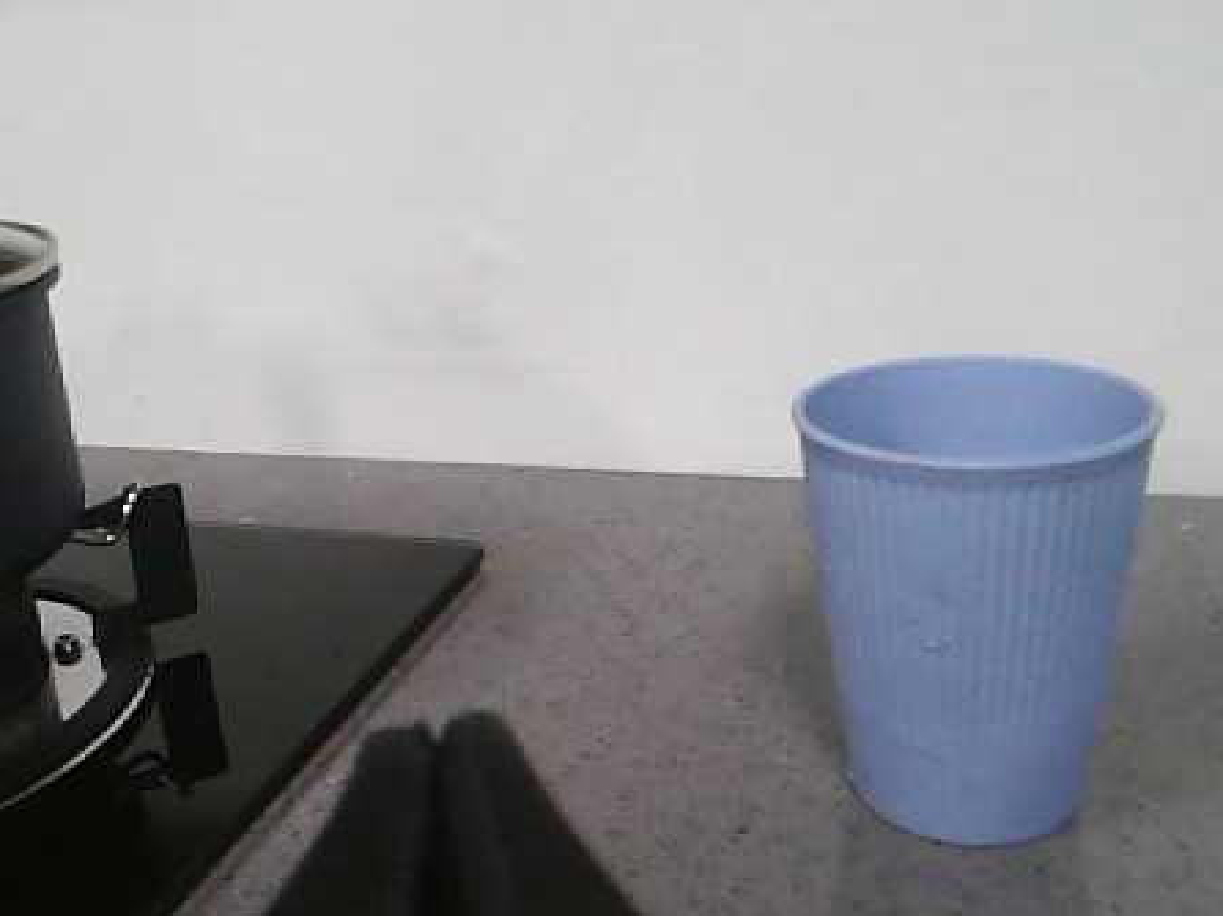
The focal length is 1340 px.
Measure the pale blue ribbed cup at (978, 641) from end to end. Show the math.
Physical size ≈ 12.5 cm
Edges: (978, 355), (978, 843)
Size in the image = 843 - 355 = 488 px
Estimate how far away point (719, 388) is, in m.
0.592
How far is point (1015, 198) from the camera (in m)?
0.527
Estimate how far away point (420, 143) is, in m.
0.605
